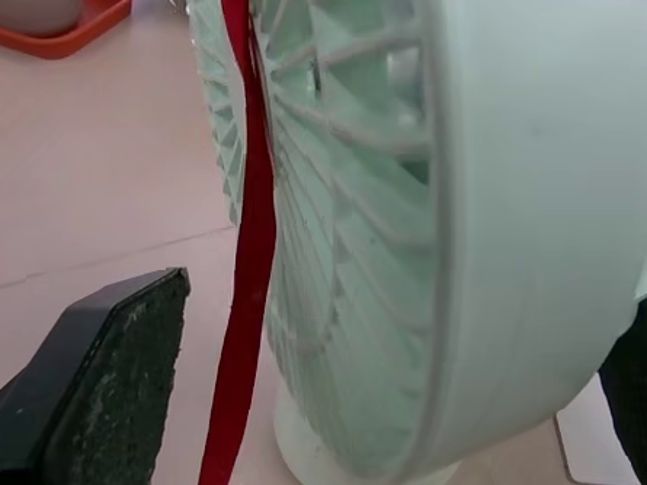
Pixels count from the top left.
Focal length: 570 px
**Which one is closer to the lens, the point at (399, 445) or the red ribbon at (244, 234), in this image?**
the point at (399, 445)

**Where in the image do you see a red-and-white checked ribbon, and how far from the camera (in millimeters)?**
not in view

**Distance of the point at (400, 323) from the lens?**
62 mm

**Can you tell how far the point at (543, 127) is from the camera?**
51 mm

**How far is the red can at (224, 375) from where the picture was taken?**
can't see any red can

